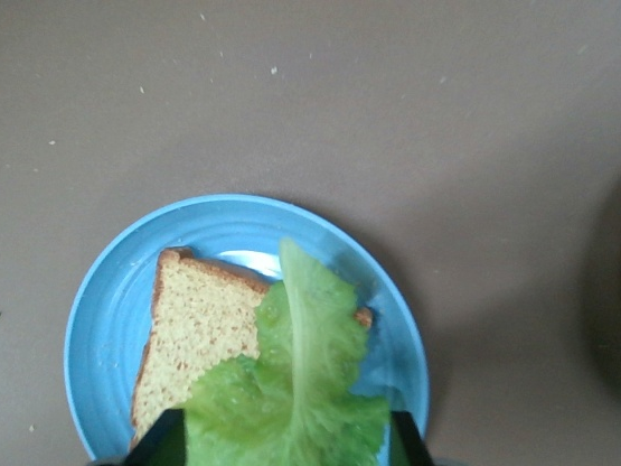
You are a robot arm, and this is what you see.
> Please report the left/right offset of the blue plate @ (238,229) from the gripper. In meters, please. Format: JSON Count right as positive.
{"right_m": -0.030}
> Say how the jaws should travel, in their own frame, to arrive at the lettuce @ (283,443). In meters, please. Format: JSON Use signs: + is right and down and forward.
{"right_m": -0.006, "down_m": 0.027, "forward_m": 0.040}
> how far forward along the approach axis is the blue plate @ (238,229) relative to the finger tips
In meters, please. Format: JSON
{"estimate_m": 0.069}
> Do the fingers need to come up or go down in the wrist cam's view to aim at the blue plate @ (238,229)? Format: JSON
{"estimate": "up"}
